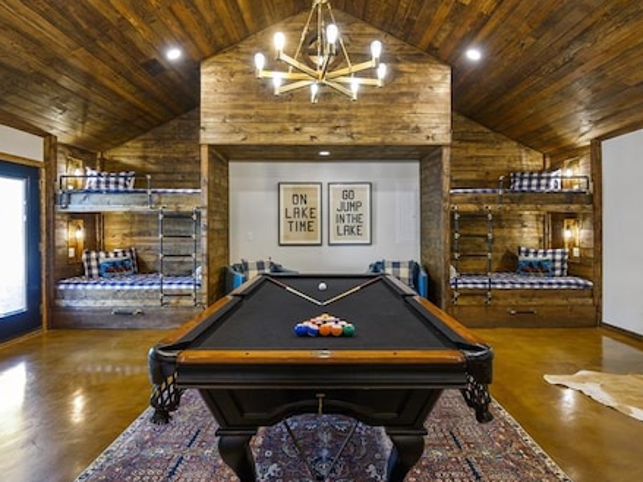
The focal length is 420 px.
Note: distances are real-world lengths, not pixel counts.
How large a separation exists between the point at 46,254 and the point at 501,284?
6.22 metres

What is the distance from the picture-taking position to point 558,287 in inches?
232

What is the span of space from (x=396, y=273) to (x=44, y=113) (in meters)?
5.04

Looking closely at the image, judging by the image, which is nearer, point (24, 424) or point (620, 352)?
point (24, 424)

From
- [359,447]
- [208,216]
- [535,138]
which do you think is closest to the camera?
[359,447]

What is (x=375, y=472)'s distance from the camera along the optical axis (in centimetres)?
243

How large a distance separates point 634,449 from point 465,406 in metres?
1.06

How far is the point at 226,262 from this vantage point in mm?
6447

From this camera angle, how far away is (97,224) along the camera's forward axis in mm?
6876

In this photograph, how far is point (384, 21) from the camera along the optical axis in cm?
505

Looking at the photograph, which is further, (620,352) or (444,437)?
(620,352)

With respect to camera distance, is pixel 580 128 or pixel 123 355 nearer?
pixel 123 355

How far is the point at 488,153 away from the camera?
7.04m

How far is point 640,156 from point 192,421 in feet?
18.6

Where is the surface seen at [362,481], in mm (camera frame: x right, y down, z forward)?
(225, 1313, 2357)

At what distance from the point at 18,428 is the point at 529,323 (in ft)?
18.9

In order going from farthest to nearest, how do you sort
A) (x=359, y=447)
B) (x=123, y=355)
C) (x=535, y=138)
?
(x=535, y=138), (x=123, y=355), (x=359, y=447)

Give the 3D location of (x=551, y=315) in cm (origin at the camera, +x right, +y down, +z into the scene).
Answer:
(318, 102, 586)

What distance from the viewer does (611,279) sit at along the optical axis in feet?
18.5

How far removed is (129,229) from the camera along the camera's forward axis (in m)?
6.97

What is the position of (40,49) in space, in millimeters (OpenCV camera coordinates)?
(-2636, -1803, 3896)

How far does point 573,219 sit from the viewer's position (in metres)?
6.56

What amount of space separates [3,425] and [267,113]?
3.94m
